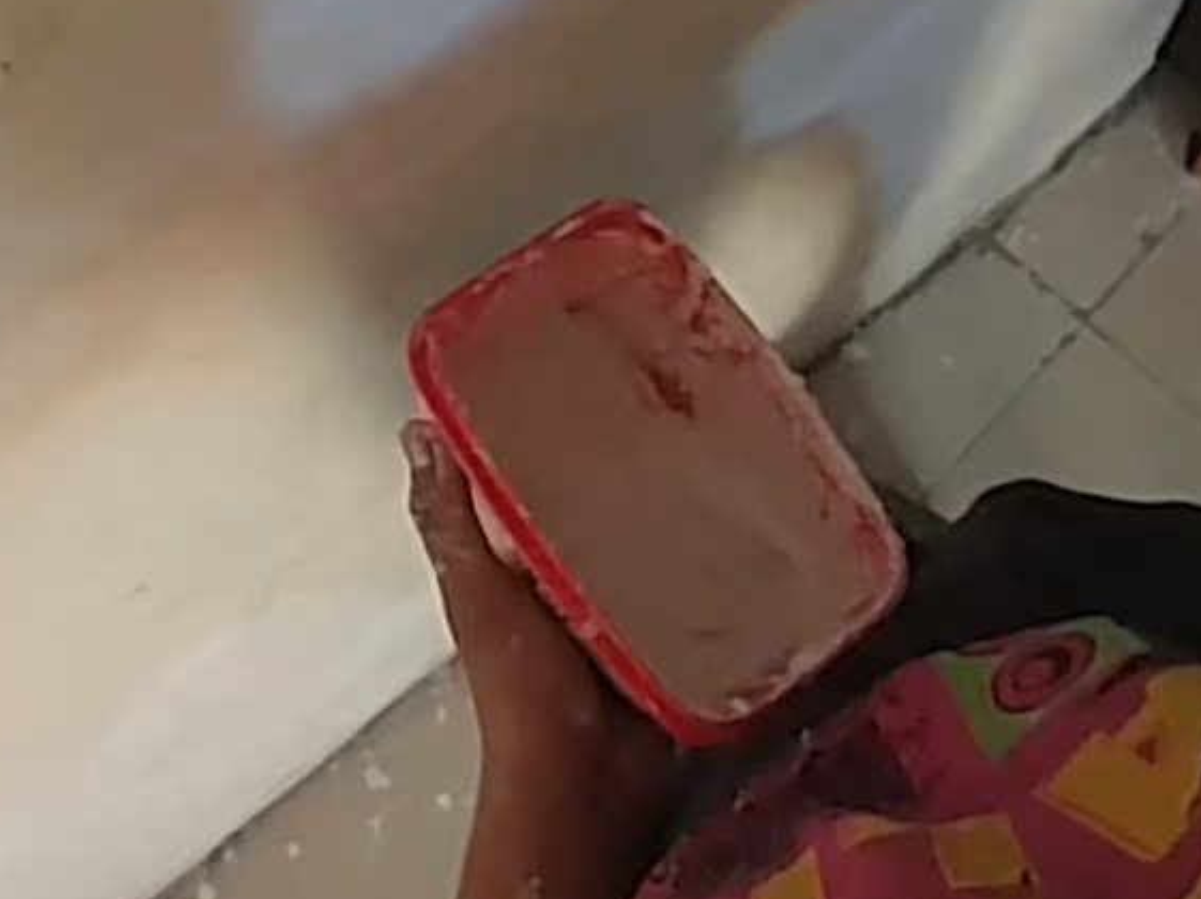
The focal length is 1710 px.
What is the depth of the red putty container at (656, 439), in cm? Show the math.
Edge pixels: (485, 268), (821, 671)
Real span ≈ 17.0 cm
Span in the image = √((821 − 485)² + (671 − 268)²) = 525 px
Distance from the camera = focal length × real span / span in the image = 1710 × 17.0 / 525 = 55.4 cm
